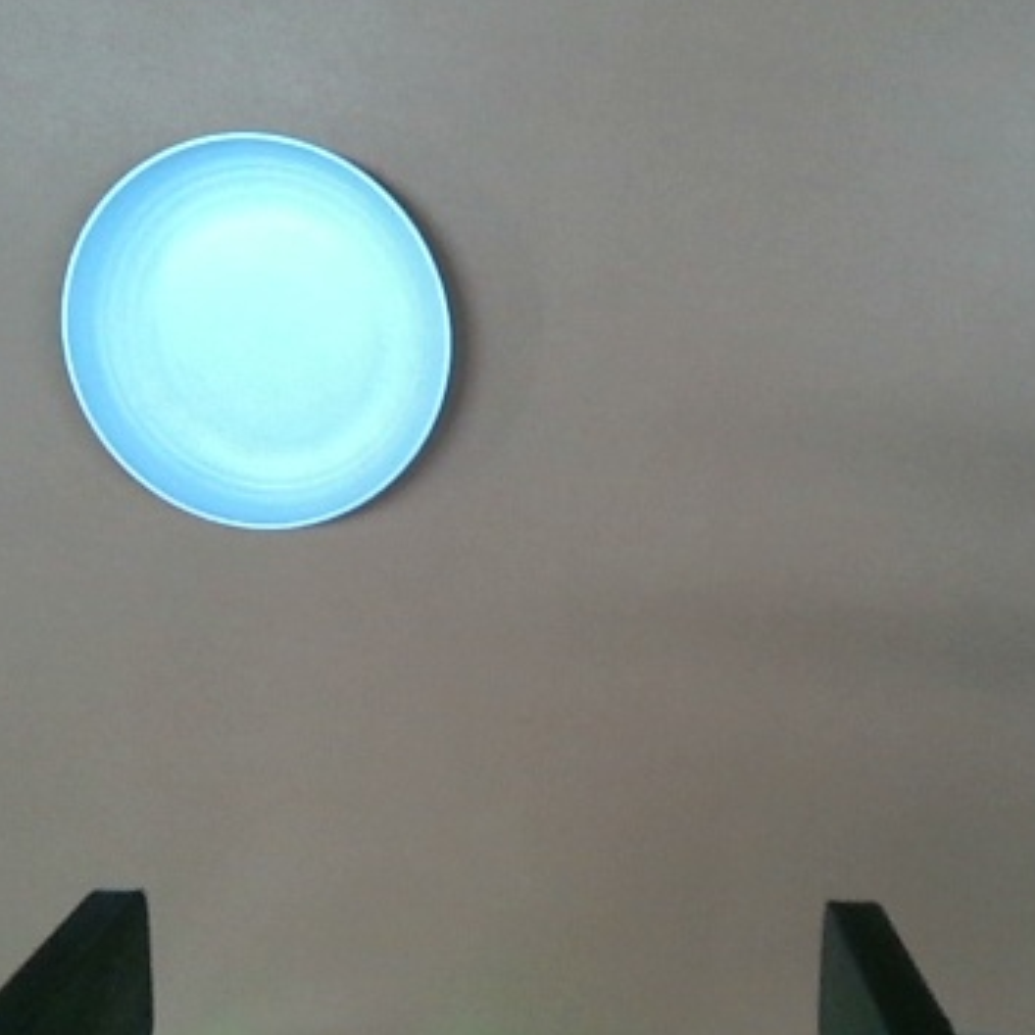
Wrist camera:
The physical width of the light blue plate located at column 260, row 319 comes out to 19.9 centimeters.
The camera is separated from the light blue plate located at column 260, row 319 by 59.2 centimeters.
